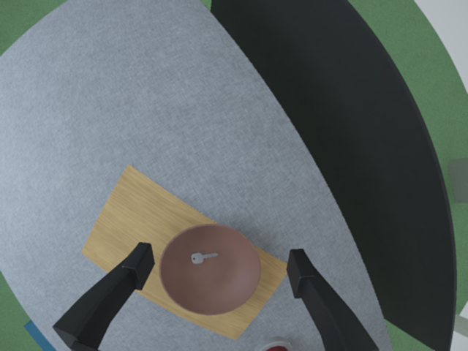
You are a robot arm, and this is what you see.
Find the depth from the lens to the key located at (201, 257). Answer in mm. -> 377 millimetres
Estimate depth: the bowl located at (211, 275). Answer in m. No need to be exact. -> 0.38 metres
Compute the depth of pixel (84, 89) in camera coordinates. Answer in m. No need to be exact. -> 0.36 metres
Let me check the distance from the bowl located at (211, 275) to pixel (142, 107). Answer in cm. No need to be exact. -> 35 centimetres
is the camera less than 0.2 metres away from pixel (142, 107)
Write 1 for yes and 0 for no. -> 0
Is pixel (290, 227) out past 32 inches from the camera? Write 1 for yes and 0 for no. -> 0
